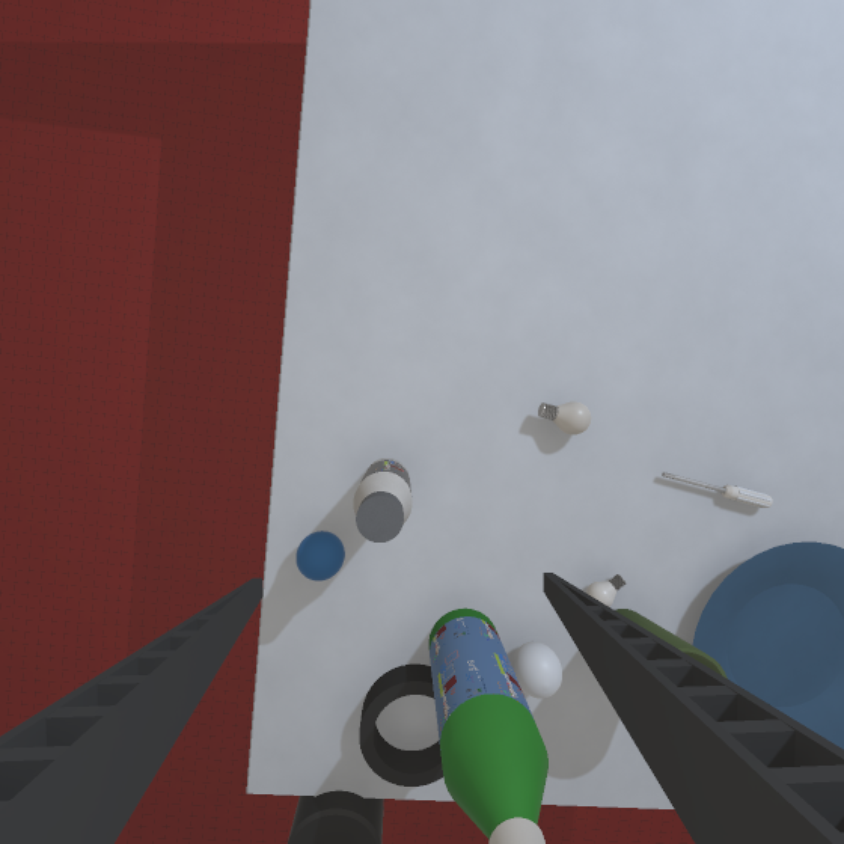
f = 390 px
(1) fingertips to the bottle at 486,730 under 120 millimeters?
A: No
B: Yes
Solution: A
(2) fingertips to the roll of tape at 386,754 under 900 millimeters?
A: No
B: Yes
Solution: B
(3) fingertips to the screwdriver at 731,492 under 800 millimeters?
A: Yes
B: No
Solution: A
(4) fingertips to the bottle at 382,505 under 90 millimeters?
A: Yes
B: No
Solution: B
